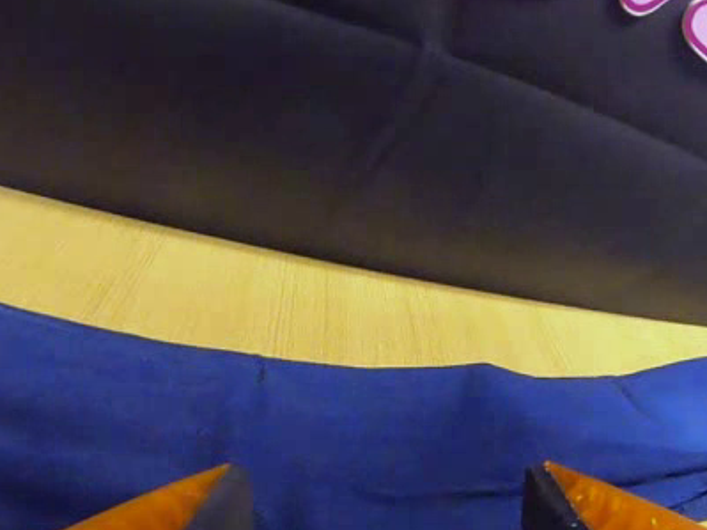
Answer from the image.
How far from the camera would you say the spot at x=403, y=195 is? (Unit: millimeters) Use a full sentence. The z-distance from the camera to the spot at x=403, y=195 is 466 millimeters.
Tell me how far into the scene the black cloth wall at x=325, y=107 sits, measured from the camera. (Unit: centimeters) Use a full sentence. Relative to the camera, the black cloth wall at x=325, y=107 sits at a depth of 39.1 centimeters.
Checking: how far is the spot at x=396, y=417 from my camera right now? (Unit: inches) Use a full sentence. The distance from the camera to the spot at x=396, y=417 is 15.9 inches.
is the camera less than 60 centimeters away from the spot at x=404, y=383 yep
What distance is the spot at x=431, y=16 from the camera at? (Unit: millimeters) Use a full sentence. In this image, the depth of the spot at x=431, y=16 is roughly 333 millimeters.
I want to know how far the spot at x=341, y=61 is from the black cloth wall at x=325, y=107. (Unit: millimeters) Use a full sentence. distance from the spot at x=341, y=61 to the black cloth wall at x=325, y=107 is roughly 44 millimeters
